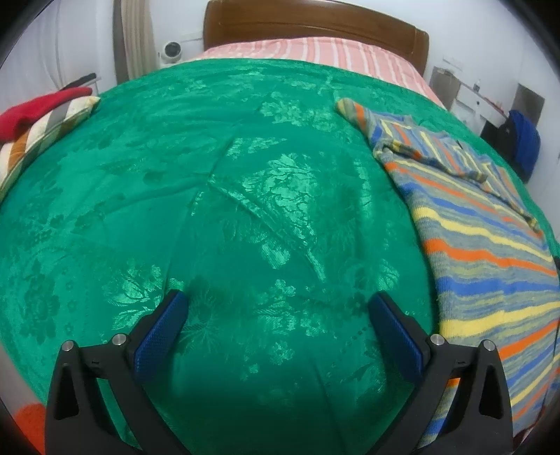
The depth of the green bedspread at column 217, row 217 exceeds that of point column 371, row 387 by 2.1 inches.
A straight line from the green bedspread at column 217, row 217 to point column 270, row 295 would be 2.3 inches long.
Of point column 270, row 295 and point column 229, row 85, the camera is closer to point column 270, row 295.
Looking at point column 221, row 287 and point column 237, row 374, the camera sits closer to point column 237, row 374.
Seen from the camera, point column 187, row 188 lies at a depth of 5.6 inches.
